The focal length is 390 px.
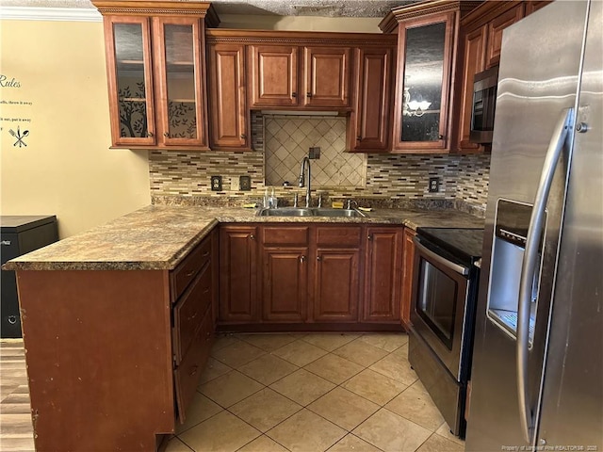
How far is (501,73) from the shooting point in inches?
48.9

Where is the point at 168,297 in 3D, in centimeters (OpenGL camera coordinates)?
(-55, -29, -161)

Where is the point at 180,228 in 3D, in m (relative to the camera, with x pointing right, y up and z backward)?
(-0.70, -0.01, -2.25)

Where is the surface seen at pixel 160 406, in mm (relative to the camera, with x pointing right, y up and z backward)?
(-603, -772, -1662)

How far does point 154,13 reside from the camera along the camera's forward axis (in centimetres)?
269

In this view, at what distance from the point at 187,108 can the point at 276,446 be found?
88.8 inches

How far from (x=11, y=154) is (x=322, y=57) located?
2.54 meters

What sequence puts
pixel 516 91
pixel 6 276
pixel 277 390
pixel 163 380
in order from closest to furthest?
pixel 516 91 → pixel 163 380 → pixel 277 390 → pixel 6 276

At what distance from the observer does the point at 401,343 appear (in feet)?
9.29

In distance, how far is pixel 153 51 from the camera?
2736 mm

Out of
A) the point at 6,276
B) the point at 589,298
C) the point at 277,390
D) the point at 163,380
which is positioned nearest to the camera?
the point at 589,298

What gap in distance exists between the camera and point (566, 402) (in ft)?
3.18

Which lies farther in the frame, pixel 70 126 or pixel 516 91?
pixel 70 126

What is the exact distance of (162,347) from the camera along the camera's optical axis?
1632 mm

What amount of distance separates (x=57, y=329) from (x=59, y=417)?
0.39 meters

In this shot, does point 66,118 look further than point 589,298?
Yes

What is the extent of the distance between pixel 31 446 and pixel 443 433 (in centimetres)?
194

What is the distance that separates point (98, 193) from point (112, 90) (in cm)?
88

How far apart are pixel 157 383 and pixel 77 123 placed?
7.76 feet

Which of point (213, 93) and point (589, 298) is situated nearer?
point (589, 298)

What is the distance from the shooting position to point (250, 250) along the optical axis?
2787 mm

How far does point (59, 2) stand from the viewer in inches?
110

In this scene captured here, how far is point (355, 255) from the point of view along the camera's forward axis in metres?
2.83
